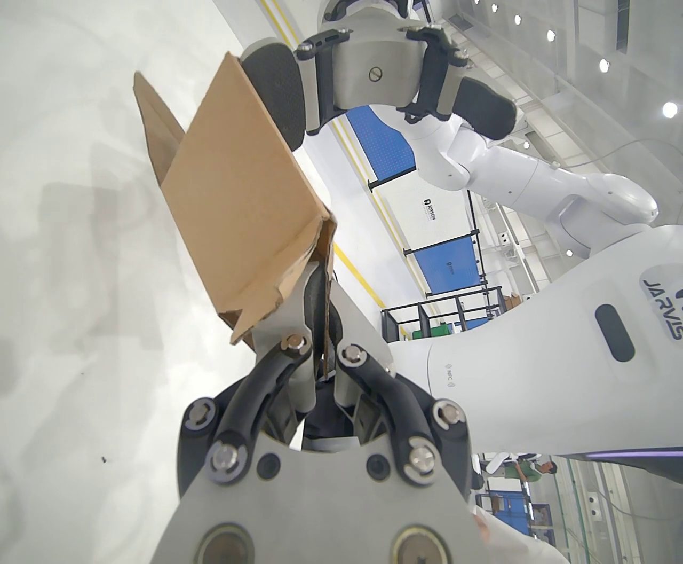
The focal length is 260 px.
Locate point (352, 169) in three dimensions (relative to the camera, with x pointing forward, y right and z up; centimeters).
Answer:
(304.3, 31.3, 140.1)

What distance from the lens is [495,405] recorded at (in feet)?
1.226

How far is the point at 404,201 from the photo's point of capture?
364.4 cm

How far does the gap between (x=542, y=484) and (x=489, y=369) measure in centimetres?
565.8

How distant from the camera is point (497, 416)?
1.217 ft

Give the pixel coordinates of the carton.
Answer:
(241, 212)

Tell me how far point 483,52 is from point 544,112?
1.610m

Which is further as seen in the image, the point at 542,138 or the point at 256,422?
the point at 542,138

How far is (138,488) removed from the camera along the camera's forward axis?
182 mm

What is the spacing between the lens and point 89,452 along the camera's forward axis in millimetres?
164

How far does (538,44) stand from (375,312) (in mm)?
5295

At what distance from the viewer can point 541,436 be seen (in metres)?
0.325

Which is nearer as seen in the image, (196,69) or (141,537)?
(141,537)

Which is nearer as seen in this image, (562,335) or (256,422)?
(256,422)

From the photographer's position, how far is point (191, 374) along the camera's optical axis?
248 mm

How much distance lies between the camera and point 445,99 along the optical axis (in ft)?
0.493

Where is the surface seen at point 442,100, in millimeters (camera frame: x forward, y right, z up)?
(152, 72, 115)

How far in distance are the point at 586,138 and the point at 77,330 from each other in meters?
5.759
